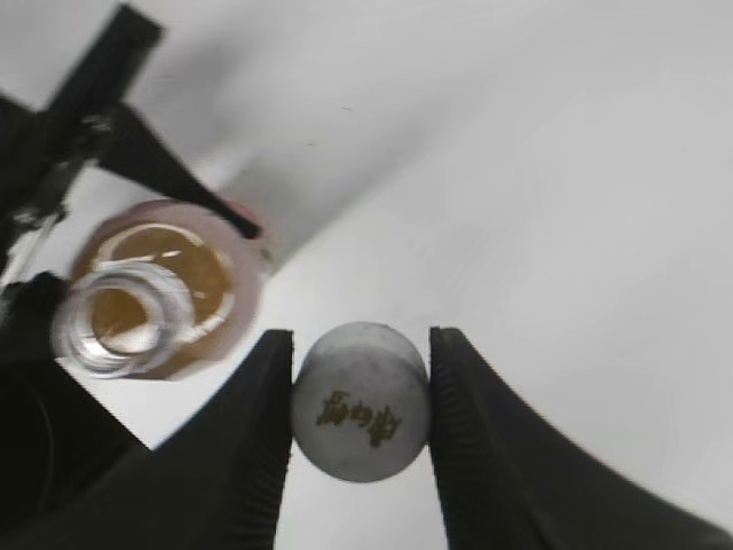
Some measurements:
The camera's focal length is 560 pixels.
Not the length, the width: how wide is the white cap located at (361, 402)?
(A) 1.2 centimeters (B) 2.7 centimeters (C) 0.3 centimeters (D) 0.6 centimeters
(B) 2.7 centimeters
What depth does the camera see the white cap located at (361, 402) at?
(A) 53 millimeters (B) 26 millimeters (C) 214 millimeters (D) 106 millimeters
(D) 106 millimeters
